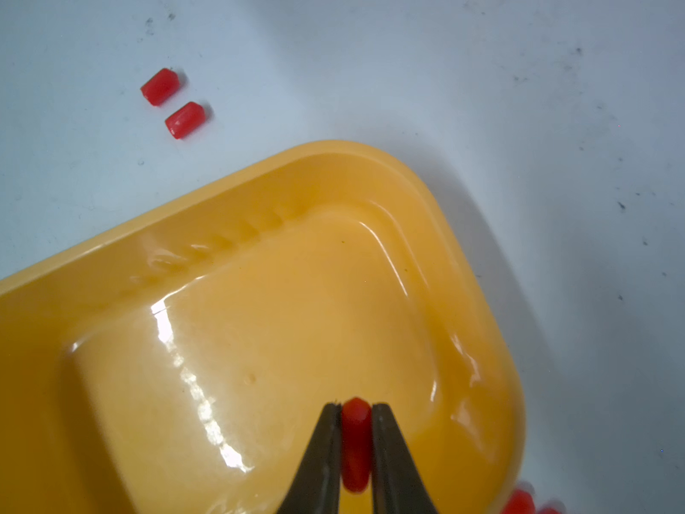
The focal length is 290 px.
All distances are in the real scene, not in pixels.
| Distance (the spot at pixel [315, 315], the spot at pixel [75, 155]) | 6.9 in |
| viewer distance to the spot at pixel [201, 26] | 7.5 in |
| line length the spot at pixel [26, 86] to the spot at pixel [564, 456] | 15.5 in |
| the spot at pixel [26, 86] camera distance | 7.3 in |
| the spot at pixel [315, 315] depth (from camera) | 6.8 in |
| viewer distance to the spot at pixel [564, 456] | 6.7 in |
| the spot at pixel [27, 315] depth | 5.4 in |
